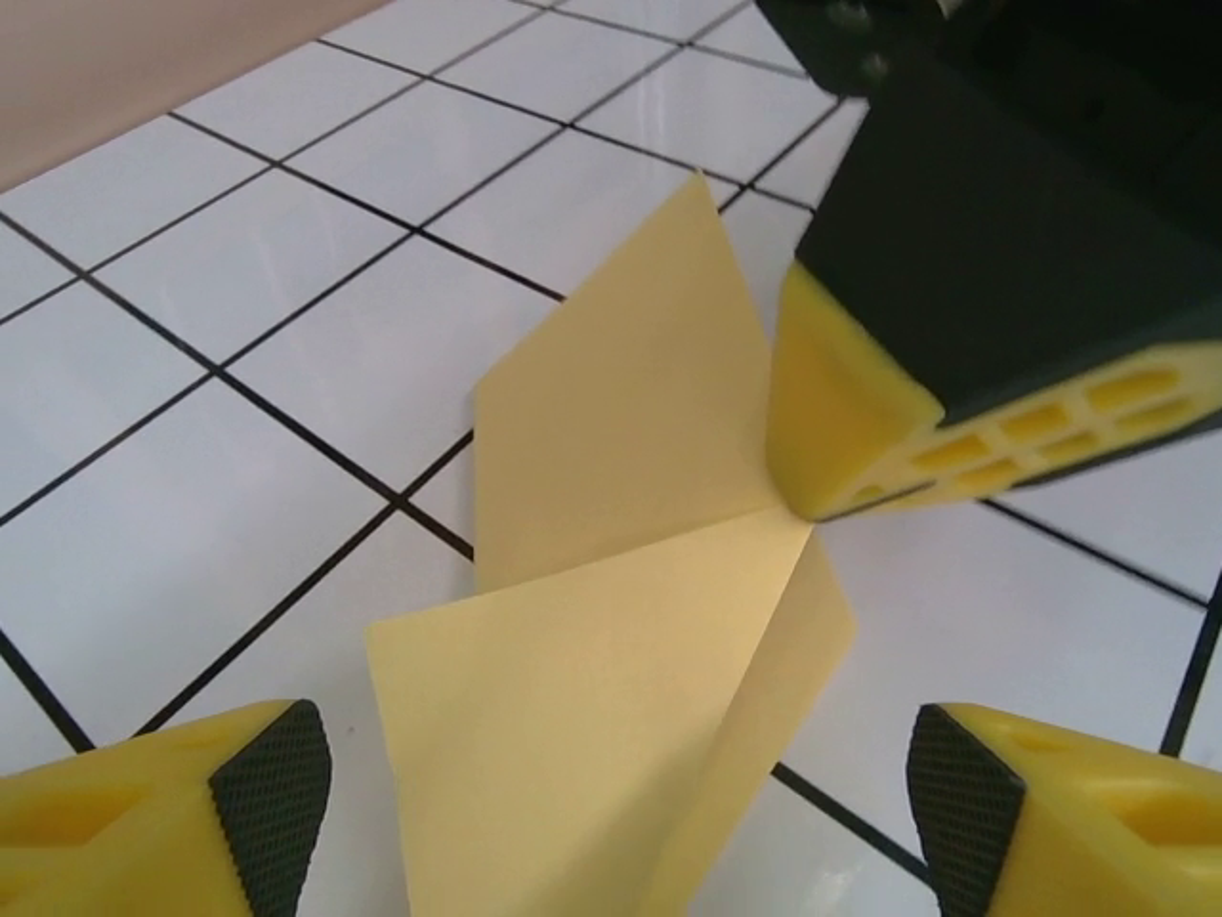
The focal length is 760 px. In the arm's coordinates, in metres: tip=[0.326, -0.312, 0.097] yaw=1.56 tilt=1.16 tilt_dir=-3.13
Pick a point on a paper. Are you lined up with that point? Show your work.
Paper: pixel (592, 715)
Spot straight below the gripper: (632, 822)
Gap right in the picture ≈ -0.006 m
Gap up in the picture ≈ 0.016 m
Picture right, in the arm's axes = (cos(yaw), sin(yaw)) = (cos(1.56), sin(1.56)) = (0.011, 1.000)
Picture up, in the arm's axes = (-sin(yaw), cos(yaw)) = (-1.000, 0.011)
Move = gap right × picture right + gap up × picture up = -0.006 × (0.011, 1.000) + 0.016 × (-1.000, 0.011) = (-0.016, -0.006) m
Target = tip + move = (0.326, -0.312) + (-0.016, -0.006) = (0.310, -0.318) m
Distance to move = √((-0.016)² + (-0.006)²) = 0.017 m
Lined up (within 0.02 m)? 0.017 < 0.02, so yes
